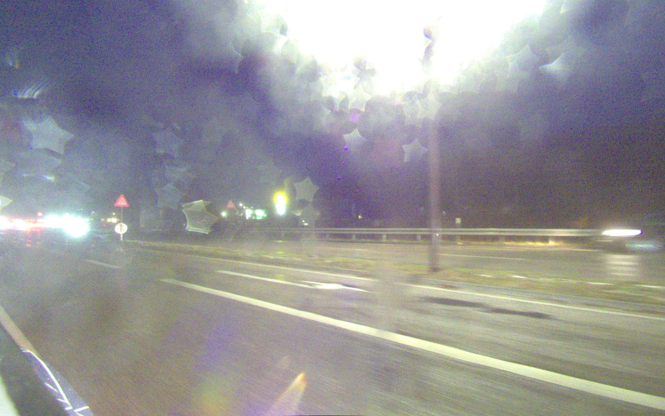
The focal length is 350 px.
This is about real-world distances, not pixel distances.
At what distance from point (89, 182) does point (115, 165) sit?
1727 millimetres

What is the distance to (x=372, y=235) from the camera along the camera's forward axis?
24.0 m

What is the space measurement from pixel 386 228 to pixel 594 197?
37.1 feet

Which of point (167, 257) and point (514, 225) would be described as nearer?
point (167, 257)

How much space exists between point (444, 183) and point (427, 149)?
2.81 feet

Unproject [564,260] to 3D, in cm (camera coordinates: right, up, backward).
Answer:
(697, -154, -1017)

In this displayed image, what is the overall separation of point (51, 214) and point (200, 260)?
73779 millimetres

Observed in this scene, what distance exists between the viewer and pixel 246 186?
28.4m

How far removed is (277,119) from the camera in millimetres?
2319

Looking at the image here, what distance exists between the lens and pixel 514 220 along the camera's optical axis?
1920 centimetres

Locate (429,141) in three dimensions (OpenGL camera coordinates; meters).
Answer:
(2.37, 1.45, -7.98)

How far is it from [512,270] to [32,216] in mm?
82504

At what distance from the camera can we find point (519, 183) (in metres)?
60.1

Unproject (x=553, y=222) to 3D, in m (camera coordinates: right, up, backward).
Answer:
(12.59, -0.87, -19.24)

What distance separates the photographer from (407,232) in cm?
1852

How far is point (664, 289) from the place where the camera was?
5.60 metres

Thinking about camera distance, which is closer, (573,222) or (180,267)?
(180,267)

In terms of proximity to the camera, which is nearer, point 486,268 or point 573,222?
point 486,268

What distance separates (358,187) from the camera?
50553 mm

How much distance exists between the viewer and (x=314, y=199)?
2964 inches

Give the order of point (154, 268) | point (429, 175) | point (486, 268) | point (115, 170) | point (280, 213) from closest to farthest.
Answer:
point (429, 175), point (486, 268), point (154, 268), point (115, 170), point (280, 213)

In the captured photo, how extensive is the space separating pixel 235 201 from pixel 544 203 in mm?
21823

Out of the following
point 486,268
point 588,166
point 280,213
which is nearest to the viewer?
point 486,268
